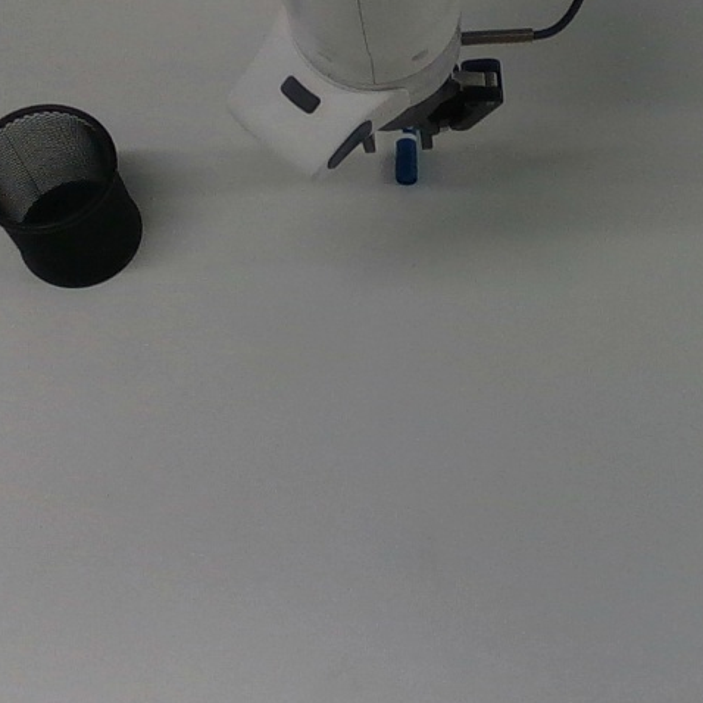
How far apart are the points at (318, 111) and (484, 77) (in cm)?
15.4
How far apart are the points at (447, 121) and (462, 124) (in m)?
0.012
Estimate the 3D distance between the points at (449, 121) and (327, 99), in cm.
18.5
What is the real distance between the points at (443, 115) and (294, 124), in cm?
18.2
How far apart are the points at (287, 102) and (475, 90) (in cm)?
15.7
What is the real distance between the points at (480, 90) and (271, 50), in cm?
16.2
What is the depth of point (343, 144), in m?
0.660
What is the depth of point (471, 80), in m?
0.779
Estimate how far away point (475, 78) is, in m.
0.780
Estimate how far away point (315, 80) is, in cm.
65.6
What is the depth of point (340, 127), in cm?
65.7
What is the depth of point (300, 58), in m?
0.667
